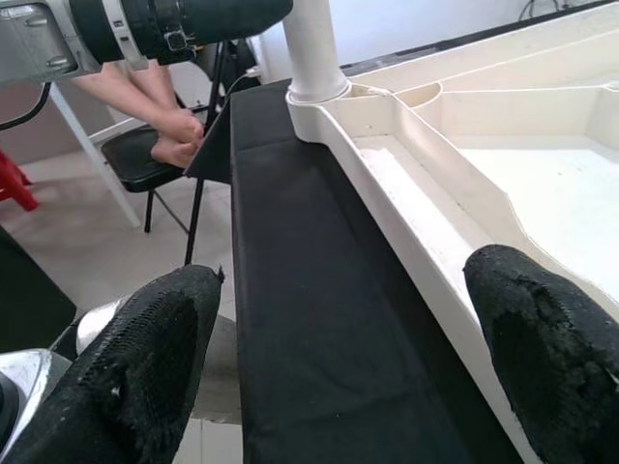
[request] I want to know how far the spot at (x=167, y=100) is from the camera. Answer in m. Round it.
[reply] 0.91 m
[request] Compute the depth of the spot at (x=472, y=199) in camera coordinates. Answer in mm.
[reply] 213 mm
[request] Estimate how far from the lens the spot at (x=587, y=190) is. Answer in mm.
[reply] 225 mm
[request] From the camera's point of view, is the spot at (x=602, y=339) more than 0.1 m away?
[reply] no
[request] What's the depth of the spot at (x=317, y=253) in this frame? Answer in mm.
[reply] 240 mm
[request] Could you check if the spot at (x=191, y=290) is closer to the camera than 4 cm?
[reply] no
